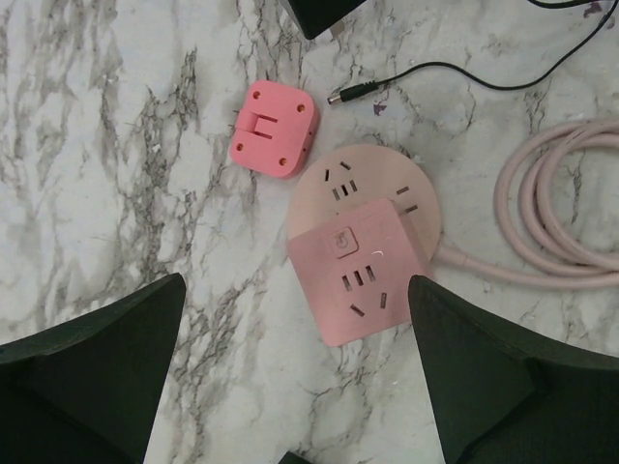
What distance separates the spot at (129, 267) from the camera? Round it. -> Approximately 35 cm.
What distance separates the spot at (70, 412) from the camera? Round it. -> Approximately 8 cm.
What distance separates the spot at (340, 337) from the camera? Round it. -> Approximately 19 cm.
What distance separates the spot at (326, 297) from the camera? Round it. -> Approximately 19 cm.
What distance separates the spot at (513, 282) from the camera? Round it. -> Approximately 24 cm.
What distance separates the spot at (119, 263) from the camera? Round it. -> Approximately 35 cm.
